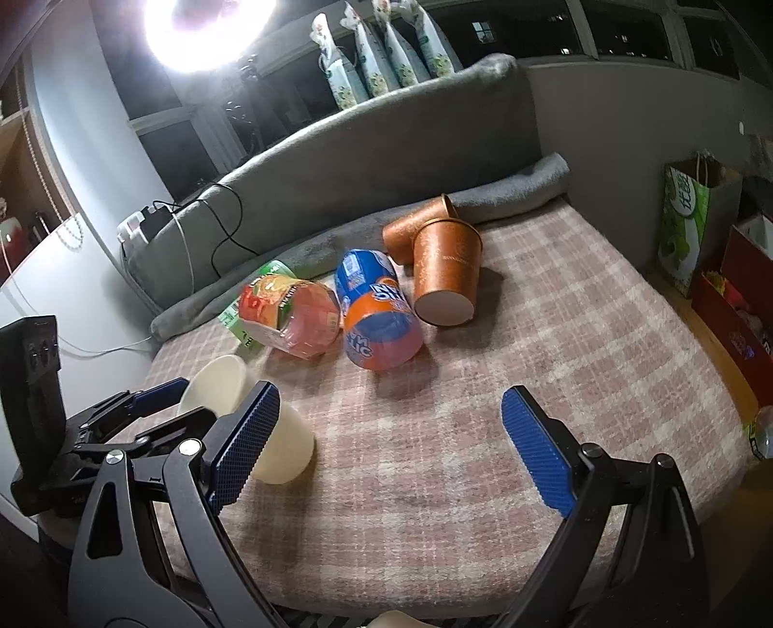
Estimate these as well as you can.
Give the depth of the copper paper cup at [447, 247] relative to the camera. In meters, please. 0.255 m
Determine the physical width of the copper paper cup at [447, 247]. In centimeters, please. 5.7 cm
